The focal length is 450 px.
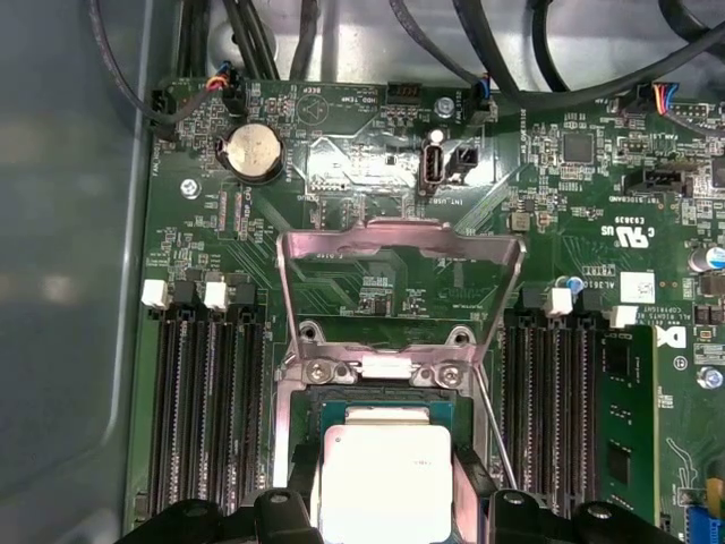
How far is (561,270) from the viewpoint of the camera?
6.60 inches

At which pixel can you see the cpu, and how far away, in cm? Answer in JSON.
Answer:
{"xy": [384, 487], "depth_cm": 14.6}

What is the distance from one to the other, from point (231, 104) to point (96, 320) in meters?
0.088

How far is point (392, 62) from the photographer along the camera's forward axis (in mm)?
188

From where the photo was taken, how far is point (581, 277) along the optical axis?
0.550 feet

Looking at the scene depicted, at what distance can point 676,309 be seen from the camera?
0.167m

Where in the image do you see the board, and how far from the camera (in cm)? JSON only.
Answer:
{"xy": [568, 205], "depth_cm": 17.0}

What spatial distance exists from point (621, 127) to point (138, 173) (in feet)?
0.603

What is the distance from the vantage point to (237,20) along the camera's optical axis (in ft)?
0.599

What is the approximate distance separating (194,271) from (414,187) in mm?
87

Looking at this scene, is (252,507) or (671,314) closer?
(252,507)

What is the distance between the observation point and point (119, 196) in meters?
0.154

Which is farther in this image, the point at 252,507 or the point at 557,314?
the point at 557,314

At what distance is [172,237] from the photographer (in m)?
0.166

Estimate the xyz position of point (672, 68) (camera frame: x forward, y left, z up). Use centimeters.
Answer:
(16.2, -11.4, 7.6)

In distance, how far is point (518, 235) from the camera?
0.551 feet

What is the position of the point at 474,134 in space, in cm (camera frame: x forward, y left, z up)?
(17.2, -4.4, 5.4)

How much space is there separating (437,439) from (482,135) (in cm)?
11.2

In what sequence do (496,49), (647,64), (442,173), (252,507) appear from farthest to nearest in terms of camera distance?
(647,64) > (442,173) > (496,49) > (252,507)
